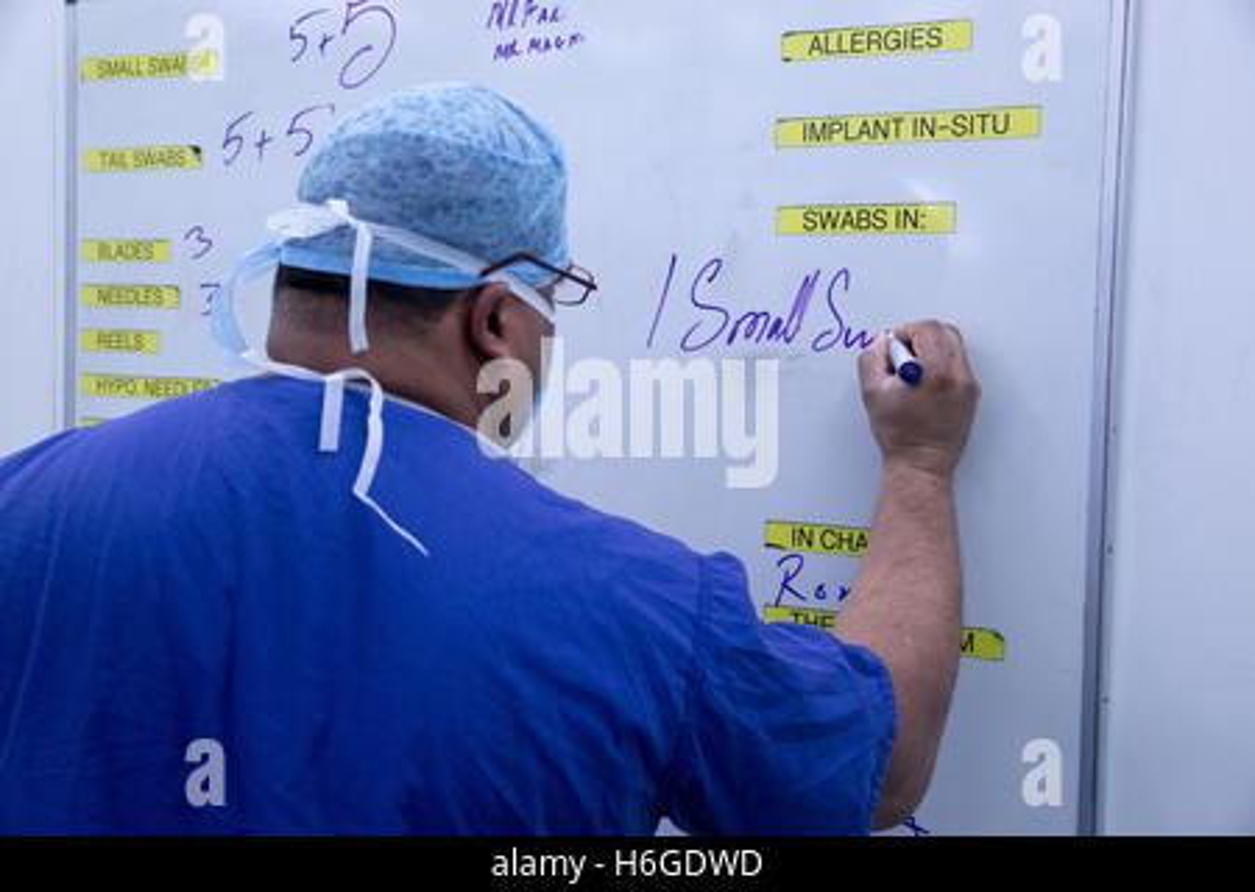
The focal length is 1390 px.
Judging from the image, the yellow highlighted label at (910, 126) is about 0.250 m long.
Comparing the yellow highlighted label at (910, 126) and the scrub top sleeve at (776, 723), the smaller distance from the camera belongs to the scrub top sleeve.
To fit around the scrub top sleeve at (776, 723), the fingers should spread 0.217 m.
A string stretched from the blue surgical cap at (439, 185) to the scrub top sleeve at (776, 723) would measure 0.485 m.
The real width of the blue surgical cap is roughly 0.207 m.
